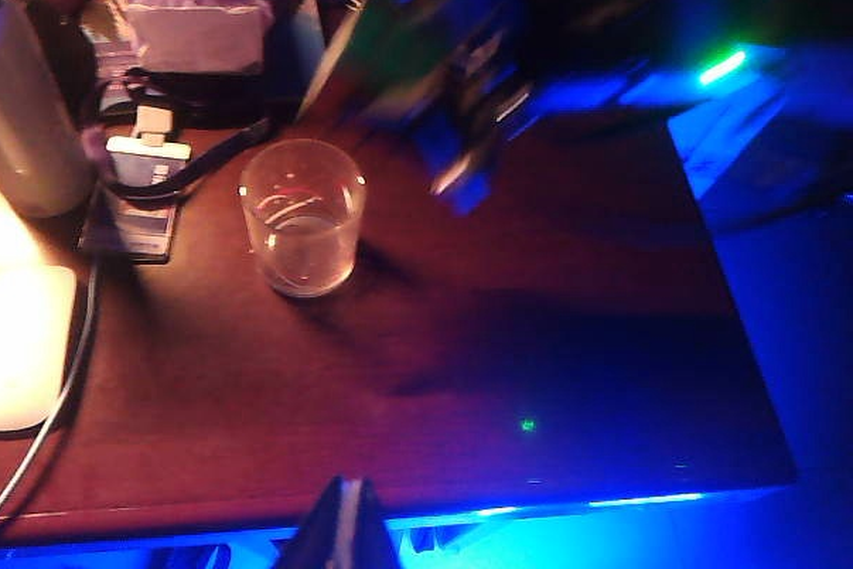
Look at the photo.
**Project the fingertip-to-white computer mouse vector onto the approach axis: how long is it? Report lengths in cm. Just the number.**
25.4

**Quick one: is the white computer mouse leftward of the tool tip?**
yes

